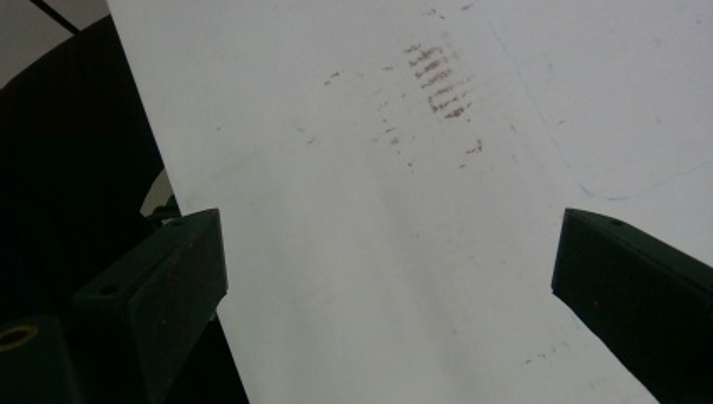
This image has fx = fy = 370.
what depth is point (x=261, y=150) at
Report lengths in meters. roughly 0.303 meters
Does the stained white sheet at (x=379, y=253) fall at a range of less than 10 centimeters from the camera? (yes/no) no
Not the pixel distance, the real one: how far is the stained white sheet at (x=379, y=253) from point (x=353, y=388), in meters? roughly 0.103 meters
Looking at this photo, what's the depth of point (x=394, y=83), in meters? roughly 0.304 meters
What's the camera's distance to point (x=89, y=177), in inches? roughly 16.7 inches
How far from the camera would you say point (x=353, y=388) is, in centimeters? roughly 27.6 centimeters
